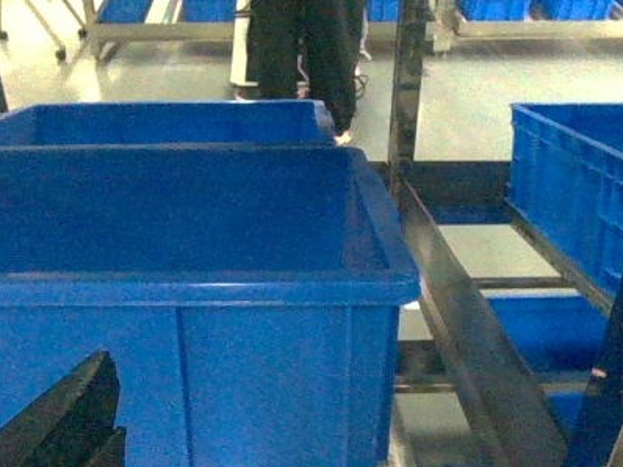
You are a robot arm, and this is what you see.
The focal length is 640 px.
<question>hey which is further back, pixel (33, 438) or pixel (193, 312)</question>
<answer>pixel (193, 312)</answer>
<question>Depth reading at pixel (622, 210)?</question>
<answer>26.1in</answer>
<question>What is the distance between the camera and pixel (432, 256)?</question>
<answer>30.6in</answer>
